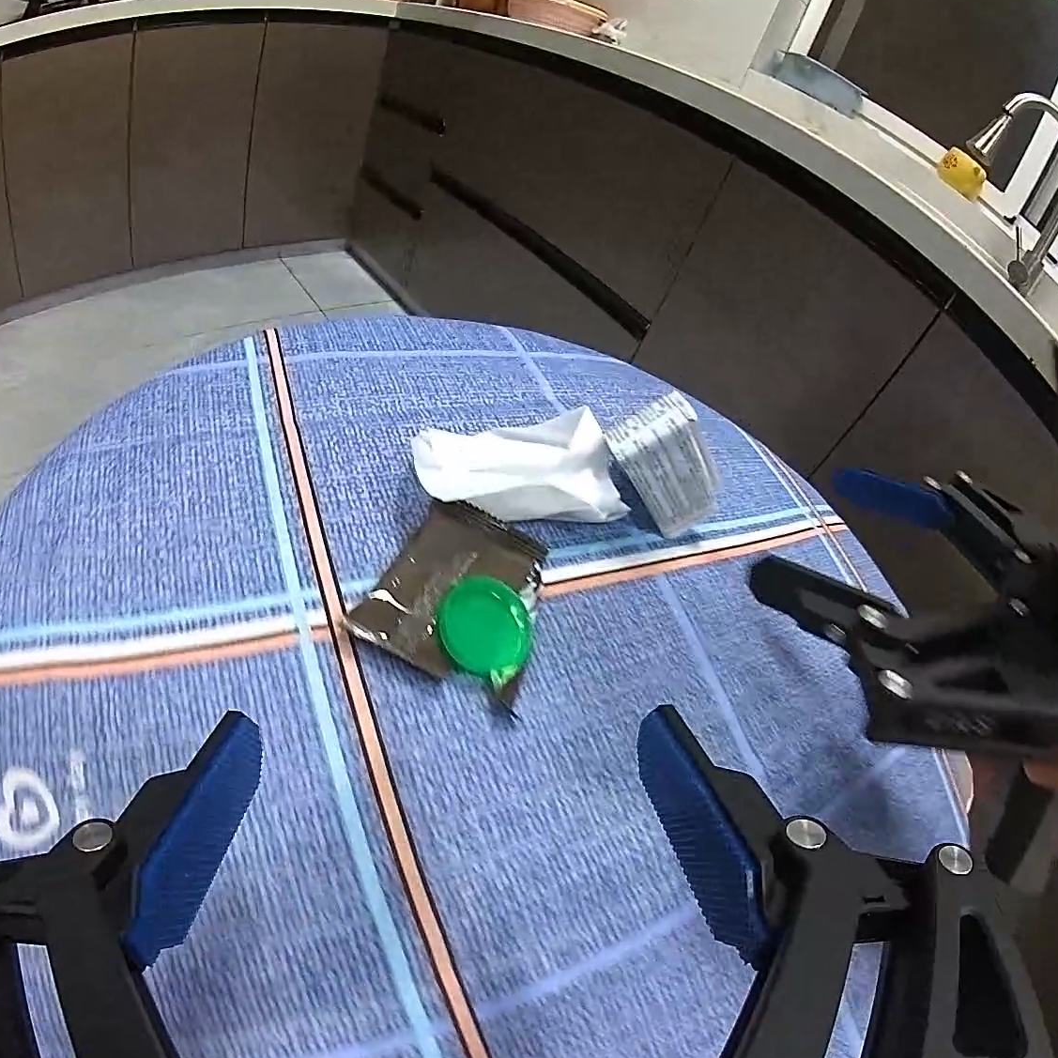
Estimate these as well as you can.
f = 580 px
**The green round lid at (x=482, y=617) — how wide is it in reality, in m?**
approximately 0.039 metres

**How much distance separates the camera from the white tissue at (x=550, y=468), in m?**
approximately 0.246 metres

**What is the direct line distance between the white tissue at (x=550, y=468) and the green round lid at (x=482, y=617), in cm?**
approximately 7.3 centimetres

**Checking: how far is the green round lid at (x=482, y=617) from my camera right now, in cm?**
approximately 22.1 centimetres

